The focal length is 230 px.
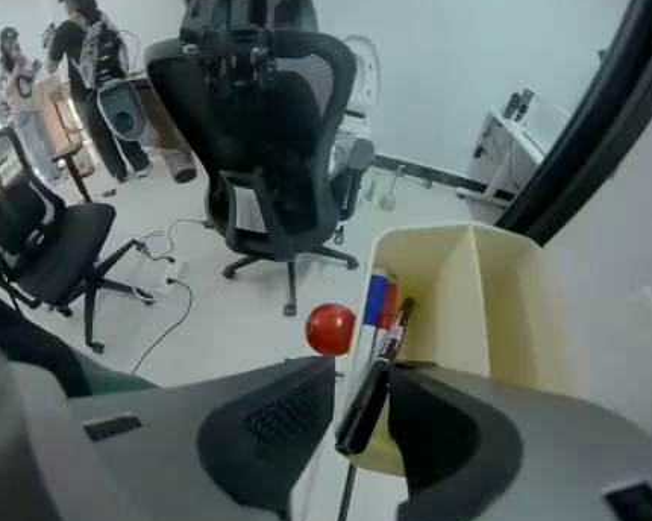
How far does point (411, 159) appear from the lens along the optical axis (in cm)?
156.5

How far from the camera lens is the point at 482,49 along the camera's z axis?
0.92 meters

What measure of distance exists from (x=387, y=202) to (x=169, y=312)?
1.29 metres

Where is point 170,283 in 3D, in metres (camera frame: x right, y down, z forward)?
(-0.727, 0.115, 0.991)

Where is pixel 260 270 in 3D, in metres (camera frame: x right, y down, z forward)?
(-0.306, 0.047, 1.060)

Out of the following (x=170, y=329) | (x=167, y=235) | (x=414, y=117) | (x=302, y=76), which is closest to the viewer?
(x=302, y=76)

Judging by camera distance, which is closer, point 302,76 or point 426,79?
point 302,76

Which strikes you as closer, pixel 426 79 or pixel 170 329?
pixel 170 329

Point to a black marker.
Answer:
(369,405)

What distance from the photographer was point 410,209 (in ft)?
4.55

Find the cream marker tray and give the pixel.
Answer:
(511, 302)

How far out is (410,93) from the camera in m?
1.26

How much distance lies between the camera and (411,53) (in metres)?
1.09

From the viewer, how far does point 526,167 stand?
121.8 centimetres

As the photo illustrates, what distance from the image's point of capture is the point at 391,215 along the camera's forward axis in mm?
1348

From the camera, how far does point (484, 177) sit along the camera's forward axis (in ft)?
4.79

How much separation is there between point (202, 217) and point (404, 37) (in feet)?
5.53

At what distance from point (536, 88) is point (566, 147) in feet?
6.11

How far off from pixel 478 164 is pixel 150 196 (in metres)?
2.33
